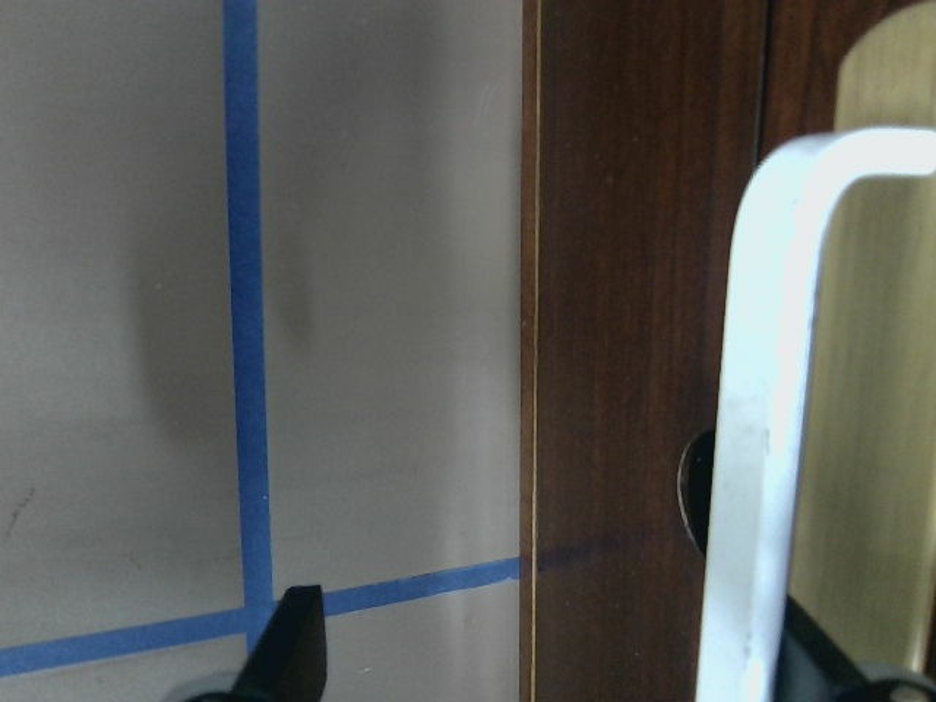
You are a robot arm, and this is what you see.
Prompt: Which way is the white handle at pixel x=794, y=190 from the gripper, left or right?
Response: right

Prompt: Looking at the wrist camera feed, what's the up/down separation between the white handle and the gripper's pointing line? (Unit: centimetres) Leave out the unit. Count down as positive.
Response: -9.0

